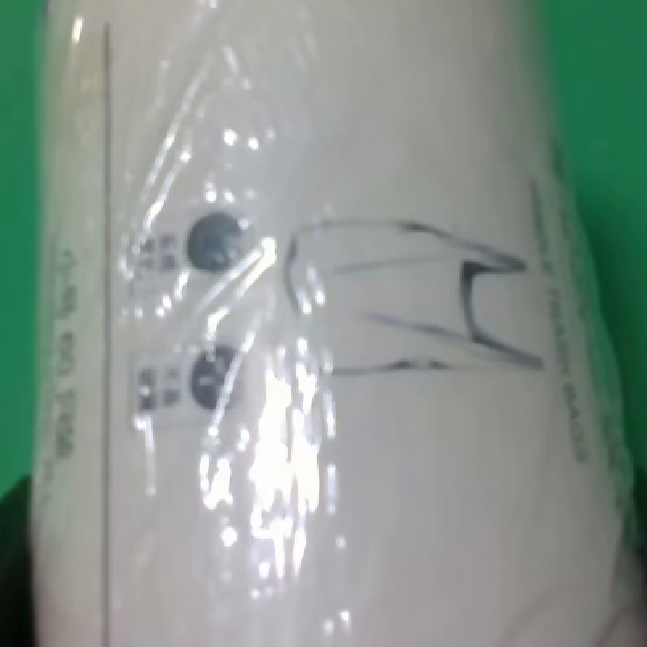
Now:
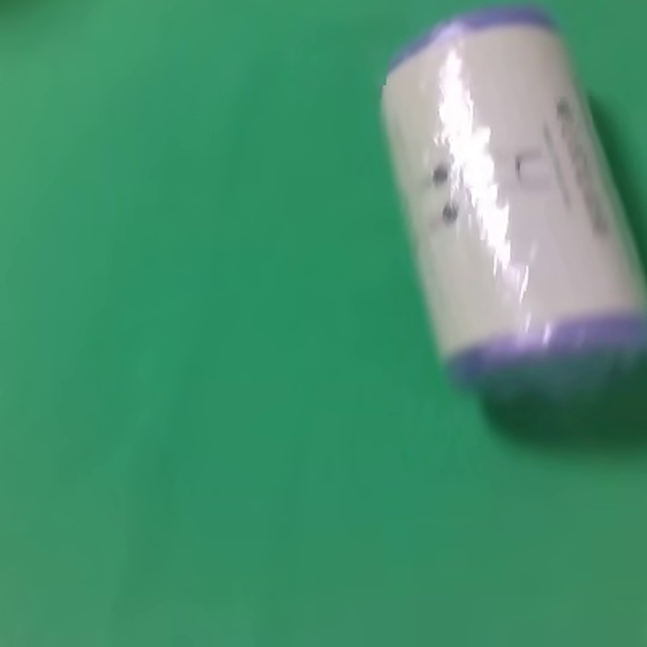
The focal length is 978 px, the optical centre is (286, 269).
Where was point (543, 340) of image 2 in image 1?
out of view
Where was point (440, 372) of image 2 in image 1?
out of view
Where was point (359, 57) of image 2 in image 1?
[3, 82]
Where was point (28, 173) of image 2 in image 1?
out of view
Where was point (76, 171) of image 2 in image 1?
out of view
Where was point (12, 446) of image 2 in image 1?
out of view
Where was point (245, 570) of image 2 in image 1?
out of view
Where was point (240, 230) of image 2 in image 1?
out of view
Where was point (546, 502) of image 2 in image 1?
out of view
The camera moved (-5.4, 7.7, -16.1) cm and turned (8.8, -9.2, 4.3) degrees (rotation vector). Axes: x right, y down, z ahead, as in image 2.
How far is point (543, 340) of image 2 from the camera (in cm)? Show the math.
Same point in image 1: out of view, so can't triangulate
Depth by eye: about 27.0 cm
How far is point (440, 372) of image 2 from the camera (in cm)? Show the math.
Same point in image 1: out of view, so can't triangulate
Depth by eye: about 32.9 cm
